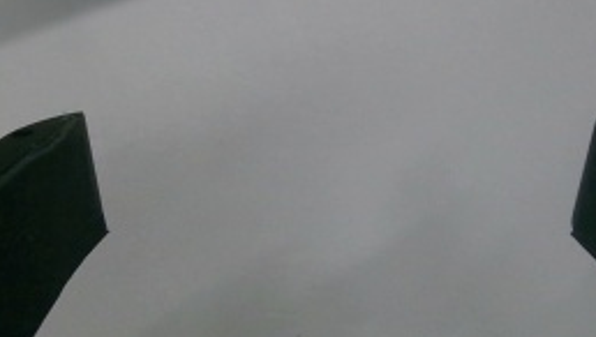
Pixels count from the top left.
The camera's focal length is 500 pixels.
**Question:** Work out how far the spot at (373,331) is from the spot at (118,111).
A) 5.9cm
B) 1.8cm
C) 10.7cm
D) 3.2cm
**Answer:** C

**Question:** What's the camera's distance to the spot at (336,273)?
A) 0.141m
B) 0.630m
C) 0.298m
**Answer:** A

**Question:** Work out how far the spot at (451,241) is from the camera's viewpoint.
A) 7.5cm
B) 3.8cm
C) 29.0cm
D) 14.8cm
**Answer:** D

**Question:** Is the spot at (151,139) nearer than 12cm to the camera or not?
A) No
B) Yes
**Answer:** A

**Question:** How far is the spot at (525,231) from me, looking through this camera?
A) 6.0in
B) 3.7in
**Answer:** A

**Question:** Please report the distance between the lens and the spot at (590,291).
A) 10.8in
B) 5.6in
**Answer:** B

